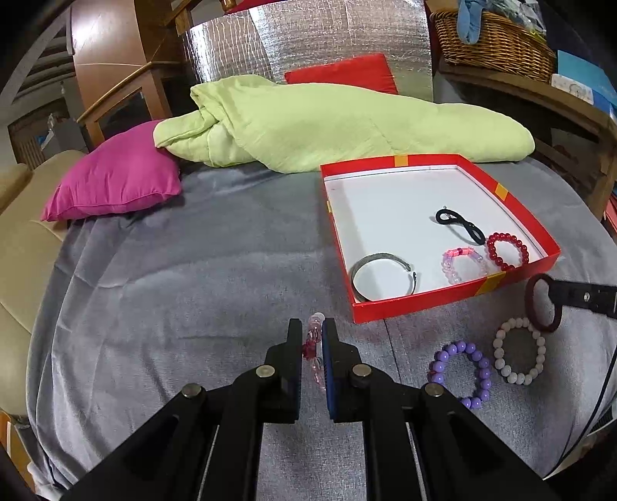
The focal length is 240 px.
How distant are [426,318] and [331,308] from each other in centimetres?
8.9

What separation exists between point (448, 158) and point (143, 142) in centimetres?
64.0

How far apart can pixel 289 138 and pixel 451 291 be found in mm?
356

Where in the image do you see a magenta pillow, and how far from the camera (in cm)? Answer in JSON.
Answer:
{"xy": [116, 181], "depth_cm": 36.4}

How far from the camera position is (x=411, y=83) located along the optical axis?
27.85 inches

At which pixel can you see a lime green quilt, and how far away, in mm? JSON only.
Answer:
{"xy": [328, 123], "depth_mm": 367}

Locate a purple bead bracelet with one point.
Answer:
[463, 372]

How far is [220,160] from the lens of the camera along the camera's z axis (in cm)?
41.9

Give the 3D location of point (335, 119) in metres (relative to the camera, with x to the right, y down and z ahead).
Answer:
(0.049, -0.259, 0.364)

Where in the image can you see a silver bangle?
(380, 266)

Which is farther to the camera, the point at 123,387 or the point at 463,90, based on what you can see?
the point at 463,90

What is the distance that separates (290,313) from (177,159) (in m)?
0.45

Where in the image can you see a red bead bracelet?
(507, 249)

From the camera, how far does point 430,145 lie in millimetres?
369

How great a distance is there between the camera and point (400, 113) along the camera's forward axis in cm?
35.9

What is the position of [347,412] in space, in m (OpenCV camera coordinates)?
(0.012, 0.045, 0.061)

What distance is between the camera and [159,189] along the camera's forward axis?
39.6 cm

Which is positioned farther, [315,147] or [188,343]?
[315,147]

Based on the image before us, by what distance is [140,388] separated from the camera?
177mm

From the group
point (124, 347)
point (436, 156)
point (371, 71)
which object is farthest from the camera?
point (371, 71)

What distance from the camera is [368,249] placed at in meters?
0.25

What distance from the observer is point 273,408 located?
0.201 feet

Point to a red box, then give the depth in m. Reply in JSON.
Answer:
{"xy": [413, 308], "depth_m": 0.187}
